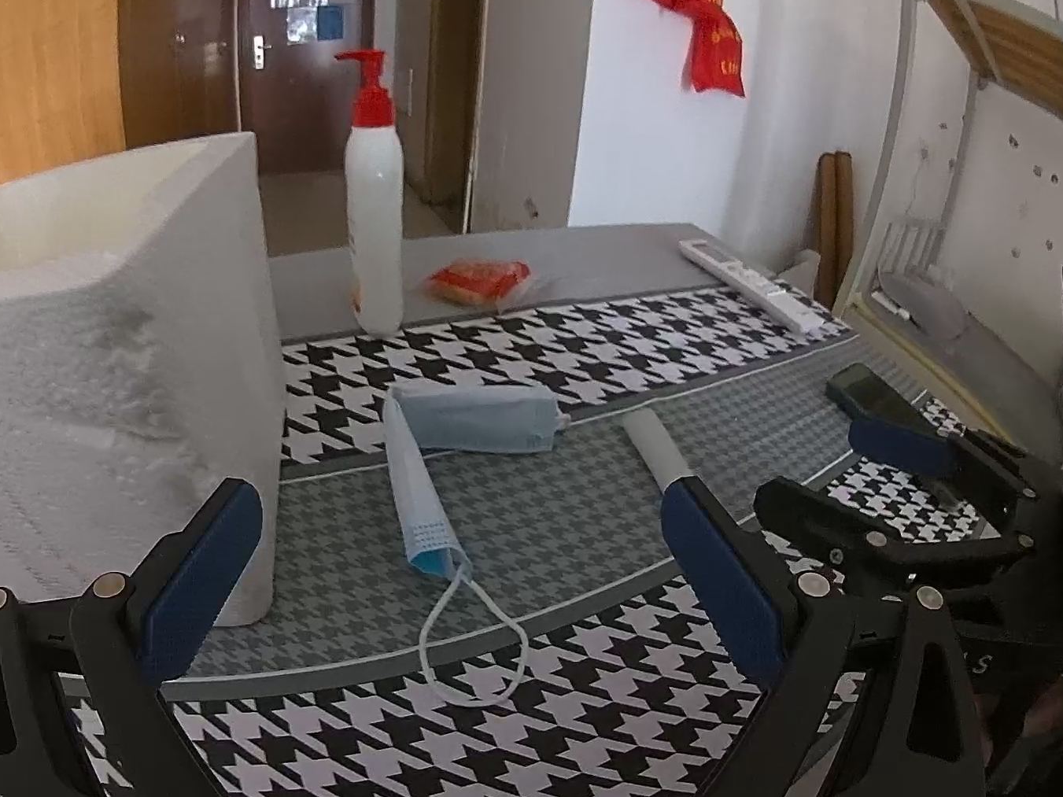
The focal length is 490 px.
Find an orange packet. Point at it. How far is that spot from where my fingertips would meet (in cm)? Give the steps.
Where the fingertips would meet: at (459, 466), depth: about 13.1 cm
Orange packet: at (476, 281), depth: about 38.7 cm
Forward = object depth - fingertip depth = 38.7 - 13.1 = 25.6 cm
Right of the fingertips: about 1.3 cm
Down from the fingertips: about -8.2 cm
Distance = sqrt(forward^2 + right^2 + down^2) = sqrt(25.6^2 + 1.3^2 + (-8.2)^2) = 26.9 cm
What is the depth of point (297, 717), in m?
0.136
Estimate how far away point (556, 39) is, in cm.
127.3
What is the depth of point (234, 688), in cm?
14.1
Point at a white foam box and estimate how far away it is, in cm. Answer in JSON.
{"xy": [63, 359], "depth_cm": 8.7}
